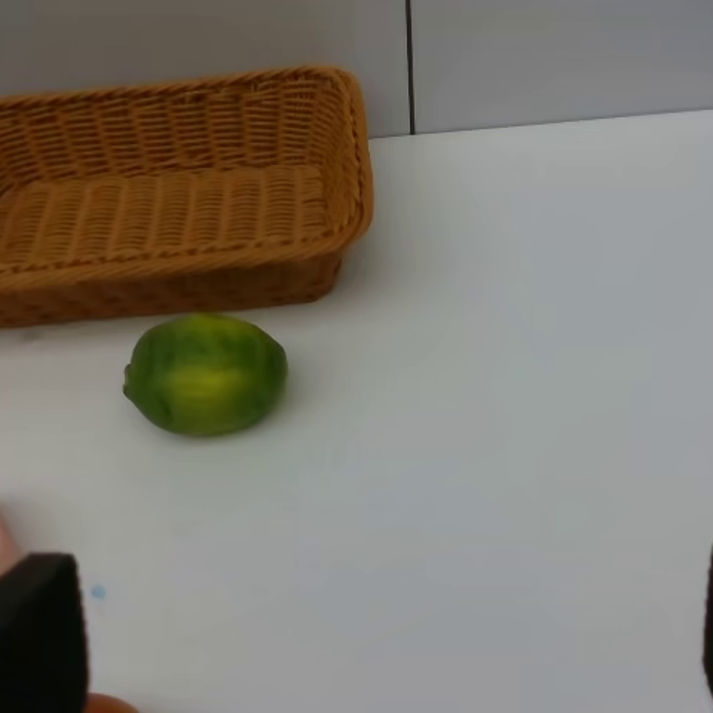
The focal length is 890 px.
the green fruit left/right of gripper: left
the green fruit along-axis offset from the fingertips: 13 inches
